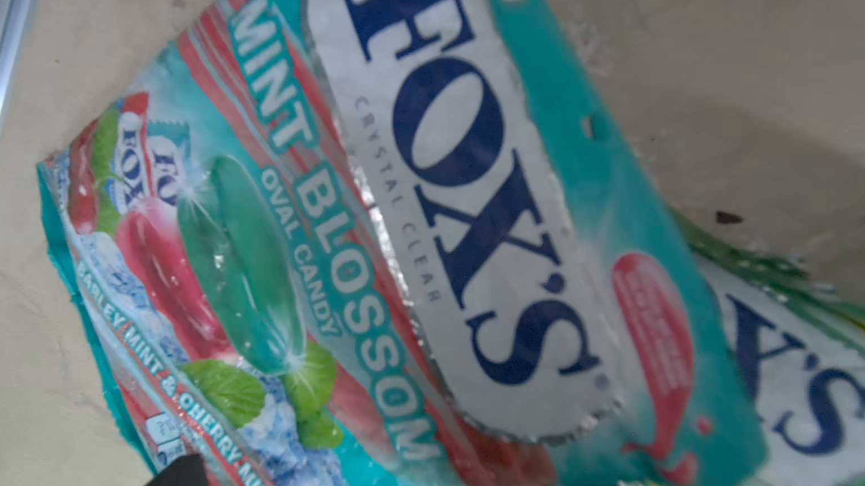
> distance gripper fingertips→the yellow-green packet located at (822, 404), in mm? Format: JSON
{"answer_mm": 101}
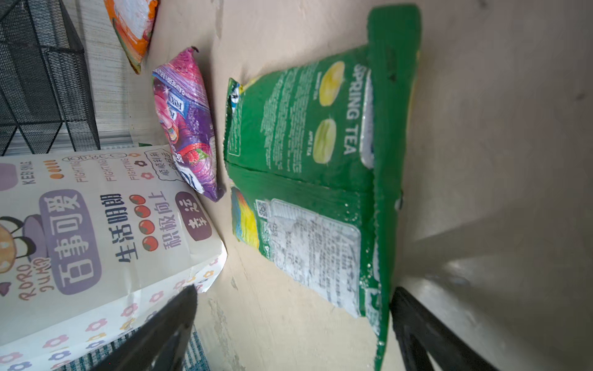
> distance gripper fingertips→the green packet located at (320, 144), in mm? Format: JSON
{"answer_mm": 68}
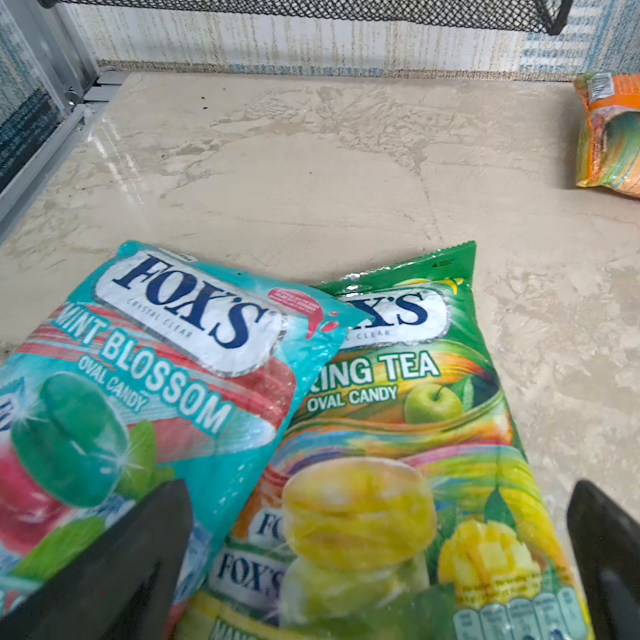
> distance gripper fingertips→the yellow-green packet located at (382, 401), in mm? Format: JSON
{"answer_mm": 57}
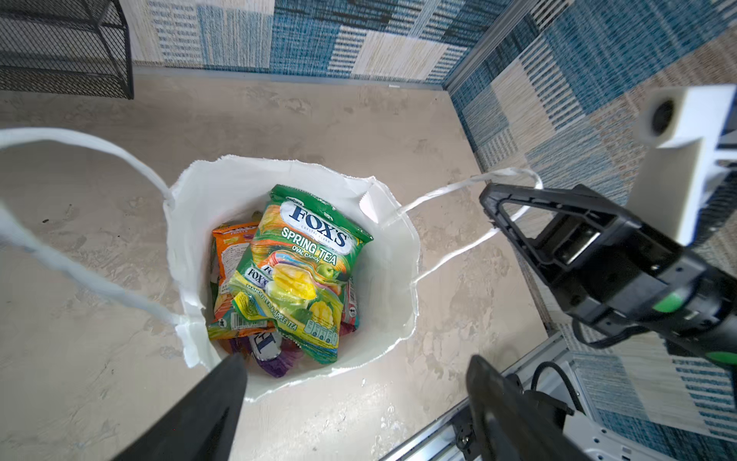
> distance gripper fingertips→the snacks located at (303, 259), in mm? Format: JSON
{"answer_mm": 200}
